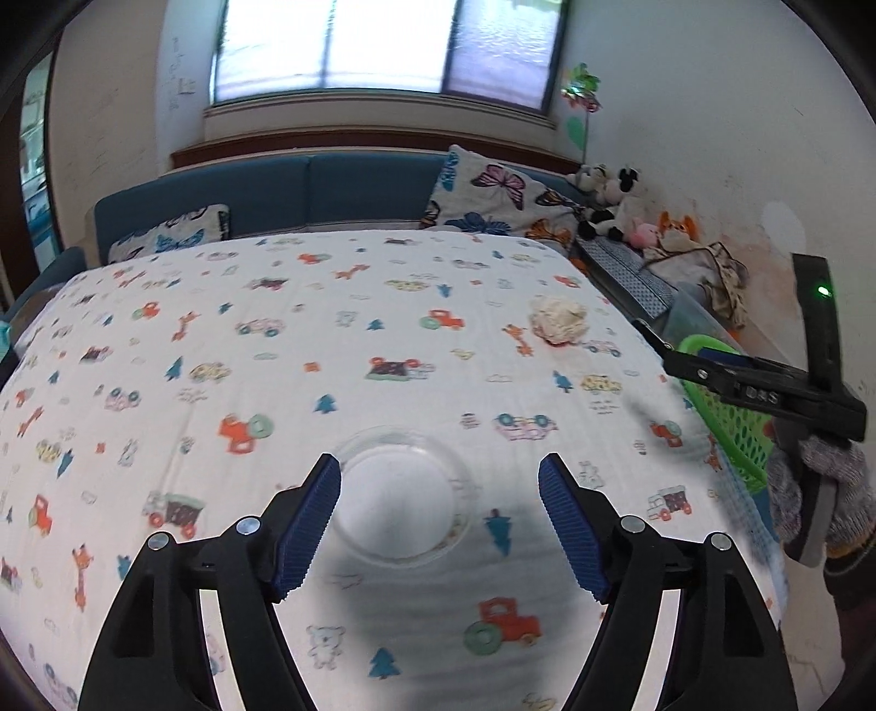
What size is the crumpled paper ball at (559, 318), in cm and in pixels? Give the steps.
True size ≈ 5.2 cm
Opposite edges: (557, 347), (561, 296)
Apparent size = sqrt((561 - 557)^2 + (347 - 296)^2) = 51 px
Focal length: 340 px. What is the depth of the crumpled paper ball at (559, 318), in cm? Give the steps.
Distance = focal length * true size / apparent size = 340 * 5.2 / 51 = 34.7 cm
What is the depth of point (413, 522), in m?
0.19
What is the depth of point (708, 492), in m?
0.22
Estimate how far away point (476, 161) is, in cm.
103.6
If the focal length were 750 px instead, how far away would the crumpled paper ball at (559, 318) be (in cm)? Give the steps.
Distance = focal length * true size / apparent size = 750 * 5.2 / 51 = 76.5 cm
